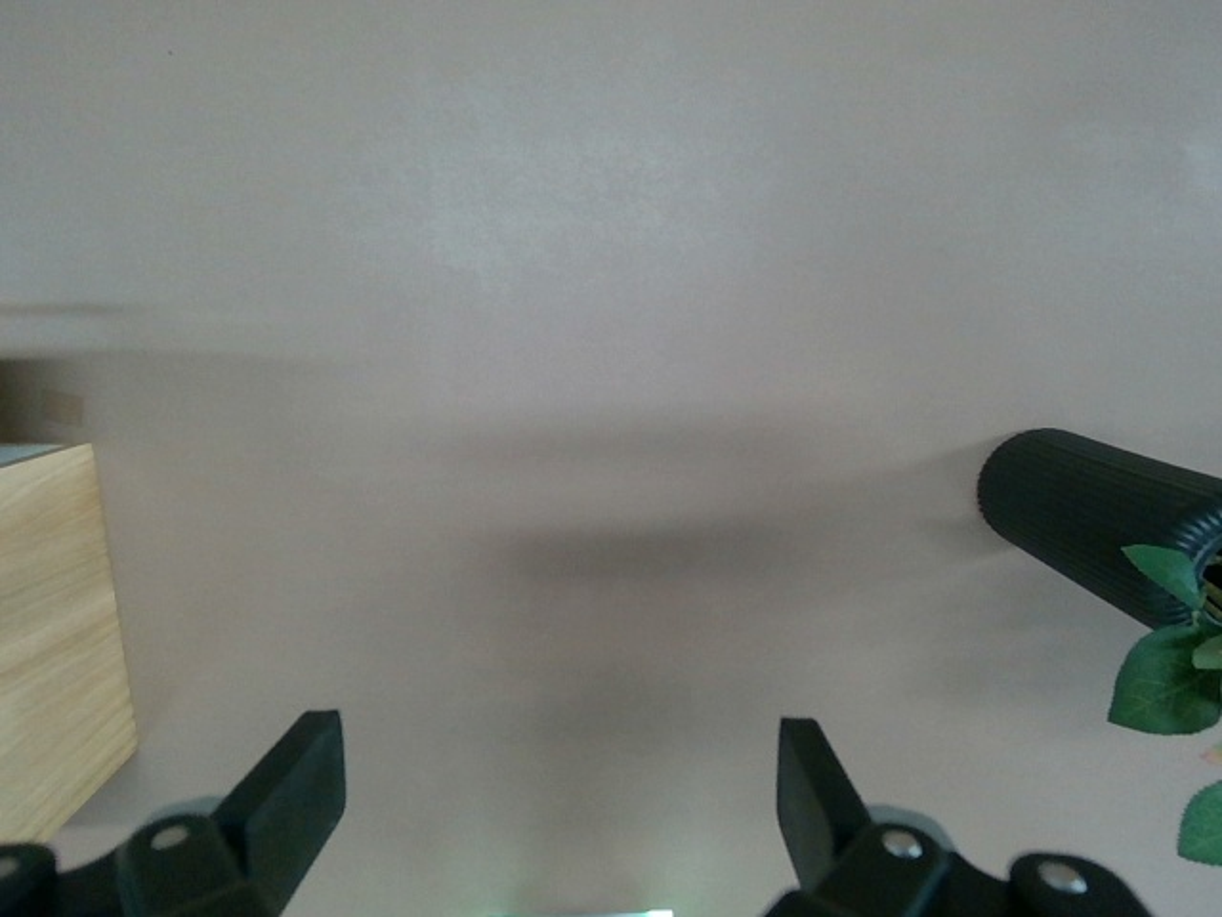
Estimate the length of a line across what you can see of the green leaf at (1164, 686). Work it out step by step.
Actual span ≈ 5.0 cm
Edge pixels: (1164, 627), (1164, 734)
Span in the image = 734 − 627 = 107 px
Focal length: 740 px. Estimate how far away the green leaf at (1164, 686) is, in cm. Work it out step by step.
Depth = focal length × actual span ÷ span in the image = 740 × 5.0 ÷ 107 = 34.6 cm
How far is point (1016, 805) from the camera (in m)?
0.645
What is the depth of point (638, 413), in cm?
55.3
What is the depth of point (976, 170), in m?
0.522
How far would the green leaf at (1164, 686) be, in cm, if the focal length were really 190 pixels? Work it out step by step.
Depth = focal length × actual span ÷ span in the image = 190 × 5.0 ÷ 107 = 8.9 cm
